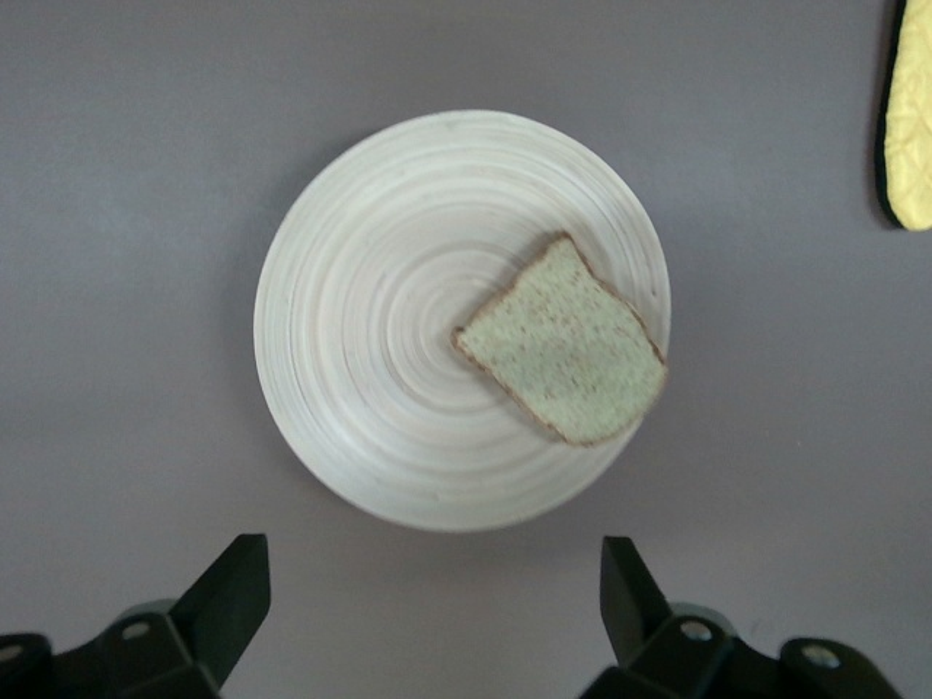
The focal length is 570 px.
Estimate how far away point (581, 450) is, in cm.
45.2
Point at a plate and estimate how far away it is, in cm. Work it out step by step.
Position in the image: (431, 211)
Edges: (385, 517), (535, 121)
Span in pixels = √((535 − 385)² + (517 − 121)²) = 423 px
Physical span ≈ 30.4 cm
Distance from the camera = focal length × physical span / span in pixels = 570 × 30.4 / 423 = 41.0 cm
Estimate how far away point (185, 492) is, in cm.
42.2
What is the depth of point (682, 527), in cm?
53.2
